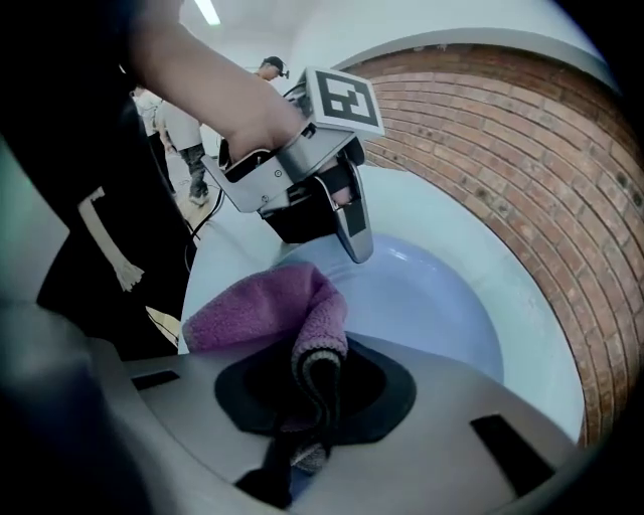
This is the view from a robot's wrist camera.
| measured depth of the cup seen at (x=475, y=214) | not found |
